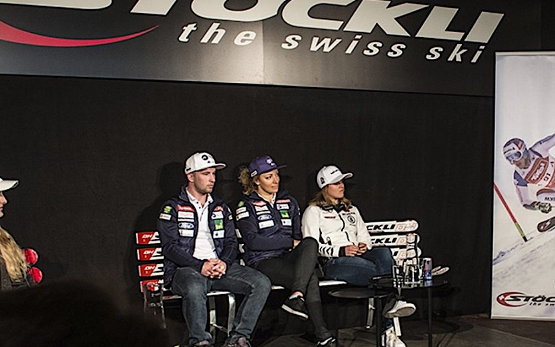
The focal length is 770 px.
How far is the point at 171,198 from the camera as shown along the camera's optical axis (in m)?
4.92

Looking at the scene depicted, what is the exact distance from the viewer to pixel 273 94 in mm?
5305

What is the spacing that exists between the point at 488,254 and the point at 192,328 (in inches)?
104

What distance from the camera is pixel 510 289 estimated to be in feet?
18.9

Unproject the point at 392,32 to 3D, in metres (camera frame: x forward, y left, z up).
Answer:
(5.65, -0.84, 1.03)

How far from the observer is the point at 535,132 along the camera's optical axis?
572 cm

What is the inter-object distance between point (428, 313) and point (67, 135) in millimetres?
2483

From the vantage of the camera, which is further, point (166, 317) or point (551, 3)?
point (551, 3)

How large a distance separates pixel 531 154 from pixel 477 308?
1.26 meters

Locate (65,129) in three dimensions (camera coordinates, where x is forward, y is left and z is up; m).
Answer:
(4.78, 1.31, 0.27)

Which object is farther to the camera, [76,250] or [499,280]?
[499,280]

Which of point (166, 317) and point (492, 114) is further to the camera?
point (492, 114)

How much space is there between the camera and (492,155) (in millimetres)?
5965

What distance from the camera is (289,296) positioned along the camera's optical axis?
4.82m

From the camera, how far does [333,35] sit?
216 inches

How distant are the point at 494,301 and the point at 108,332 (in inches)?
224

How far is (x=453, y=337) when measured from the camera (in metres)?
5.23

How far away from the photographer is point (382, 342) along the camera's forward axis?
4961mm

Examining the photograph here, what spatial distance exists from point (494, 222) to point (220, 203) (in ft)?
7.14

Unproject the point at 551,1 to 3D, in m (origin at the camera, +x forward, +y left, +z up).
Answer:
(6.01, -2.13, 1.34)

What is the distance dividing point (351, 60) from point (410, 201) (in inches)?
44.7
